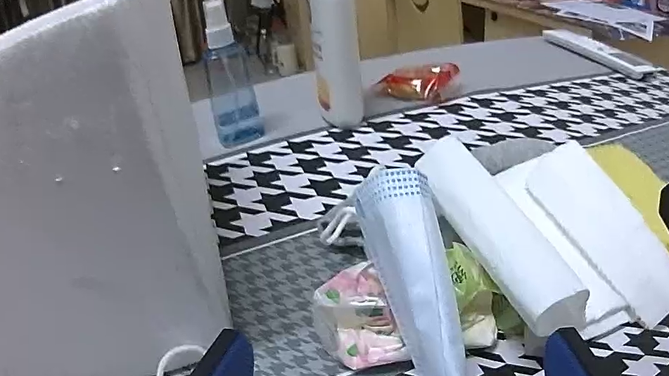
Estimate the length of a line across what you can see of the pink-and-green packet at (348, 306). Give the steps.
Real size ≈ 4.3 cm
Edges: (336, 274), (372, 367)
Size in pixels = √((372 - 336)² + (367 - 274)²) = 100 px
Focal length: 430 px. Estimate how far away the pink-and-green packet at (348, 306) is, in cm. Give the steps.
Depth = focal length × real size / size in pixels = 430 × 4.3 / 100 = 18.5 cm
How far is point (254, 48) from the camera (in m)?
3.061
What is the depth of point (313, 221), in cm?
27.1
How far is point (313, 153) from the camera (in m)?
0.342
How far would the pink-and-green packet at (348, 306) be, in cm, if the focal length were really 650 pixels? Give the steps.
Depth = focal length × real size / size in pixels = 650 × 4.3 / 100 = 27.9 cm
